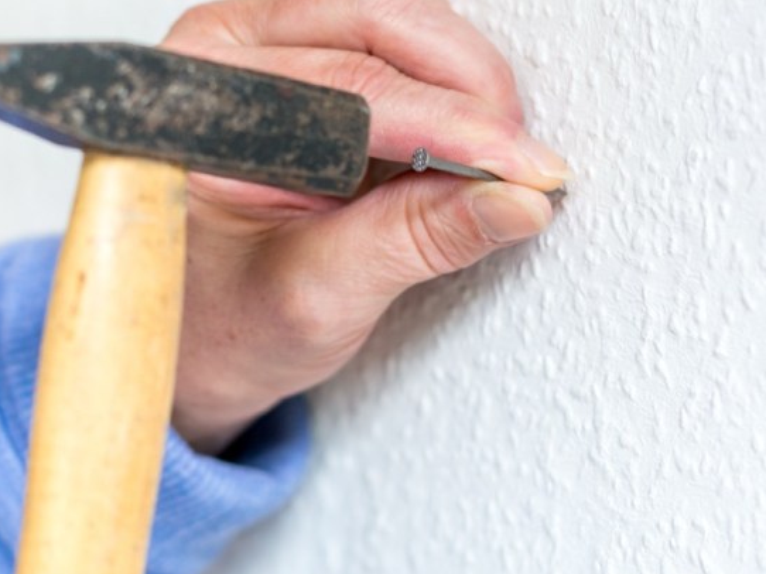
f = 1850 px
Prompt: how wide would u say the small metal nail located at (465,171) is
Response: 2 millimetres

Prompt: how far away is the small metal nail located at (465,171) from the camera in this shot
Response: 386 millimetres

